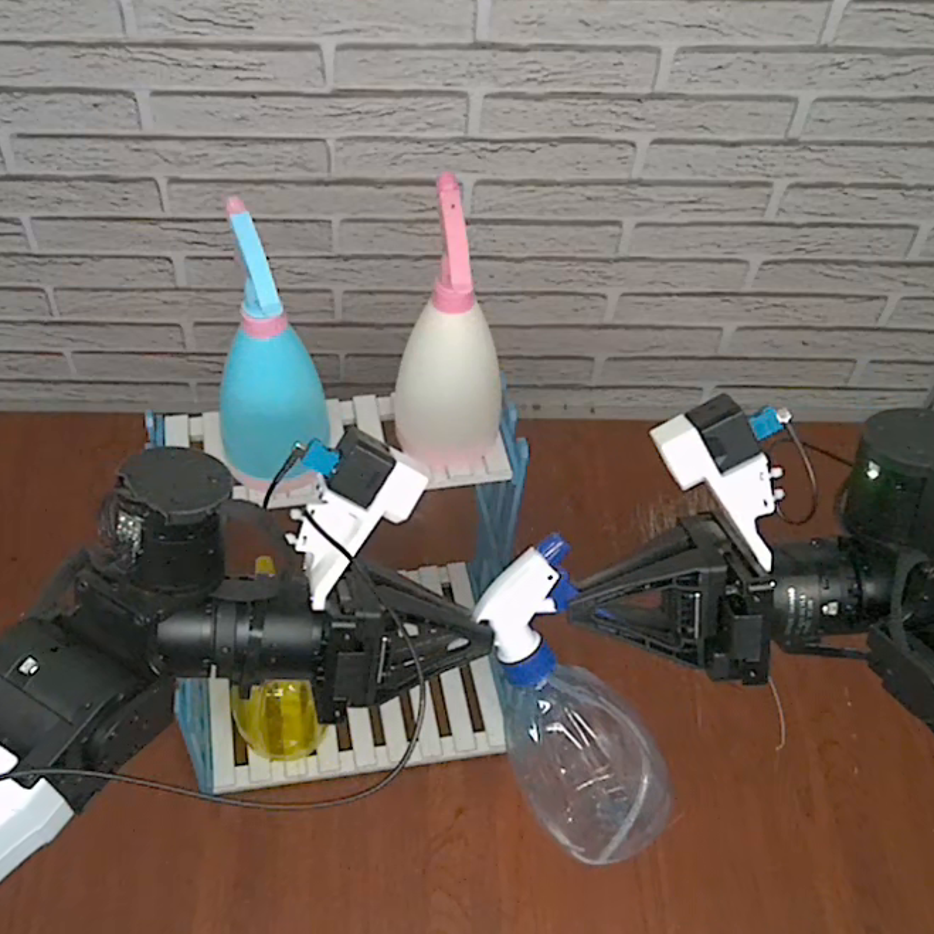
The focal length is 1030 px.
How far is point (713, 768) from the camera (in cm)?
95.3
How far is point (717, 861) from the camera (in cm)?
89.9
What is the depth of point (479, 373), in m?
0.764
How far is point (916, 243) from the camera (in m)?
1.088
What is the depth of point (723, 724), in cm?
97.7
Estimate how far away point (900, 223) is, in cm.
106.6
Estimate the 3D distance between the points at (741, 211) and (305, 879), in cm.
78.3
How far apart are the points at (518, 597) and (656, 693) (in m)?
0.477
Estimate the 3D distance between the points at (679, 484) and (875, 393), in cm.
83.8
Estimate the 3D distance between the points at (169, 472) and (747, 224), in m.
0.795
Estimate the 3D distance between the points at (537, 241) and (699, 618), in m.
0.632
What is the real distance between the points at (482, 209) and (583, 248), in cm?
12.2
